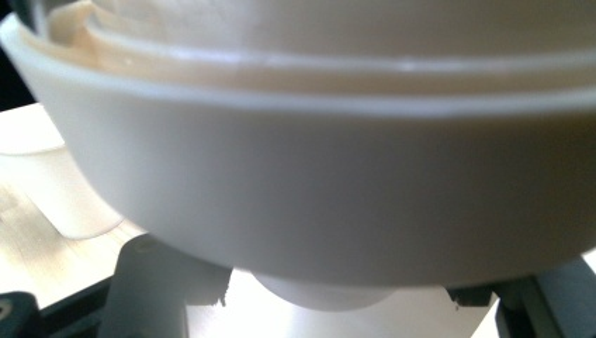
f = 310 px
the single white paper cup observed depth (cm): 21.3
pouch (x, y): not in view
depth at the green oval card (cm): no green oval card visible
